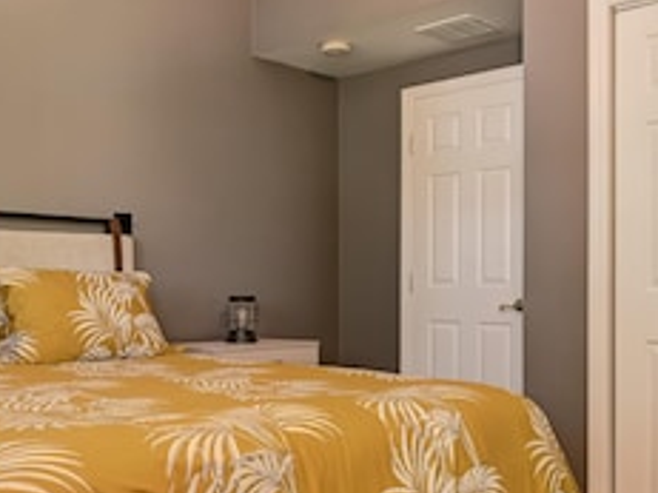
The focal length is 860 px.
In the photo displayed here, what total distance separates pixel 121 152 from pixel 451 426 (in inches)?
95.4

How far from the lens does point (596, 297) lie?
3.25 m

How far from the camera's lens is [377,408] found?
1914 millimetres

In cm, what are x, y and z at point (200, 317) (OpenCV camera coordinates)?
(-65, 36, 423)

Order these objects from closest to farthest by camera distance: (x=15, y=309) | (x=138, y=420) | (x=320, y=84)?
(x=138, y=420), (x=15, y=309), (x=320, y=84)

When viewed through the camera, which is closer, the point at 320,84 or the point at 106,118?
the point at 106,118

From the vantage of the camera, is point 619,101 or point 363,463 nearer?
point 363,463

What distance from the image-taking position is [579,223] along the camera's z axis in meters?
3.33

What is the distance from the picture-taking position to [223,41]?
4.32 metres

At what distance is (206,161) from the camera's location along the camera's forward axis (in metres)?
4.25

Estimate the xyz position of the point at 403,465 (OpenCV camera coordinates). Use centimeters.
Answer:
(15, 47, 186)

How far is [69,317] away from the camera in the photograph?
2.98 metres

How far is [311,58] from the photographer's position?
4532mm

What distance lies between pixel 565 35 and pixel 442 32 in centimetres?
88

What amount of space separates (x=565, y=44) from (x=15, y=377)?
7.60 feet

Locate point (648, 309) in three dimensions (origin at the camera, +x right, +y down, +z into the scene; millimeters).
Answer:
(1111, 228, 3178)

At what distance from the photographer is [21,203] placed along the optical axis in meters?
3.55

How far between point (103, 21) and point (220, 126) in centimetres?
78

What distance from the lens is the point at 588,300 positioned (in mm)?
3275

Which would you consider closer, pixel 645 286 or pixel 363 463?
pixel 363 463

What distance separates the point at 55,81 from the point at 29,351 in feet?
4.60

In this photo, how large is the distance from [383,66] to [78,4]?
1.69 meters

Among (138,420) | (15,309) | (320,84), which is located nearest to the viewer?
(138,420)
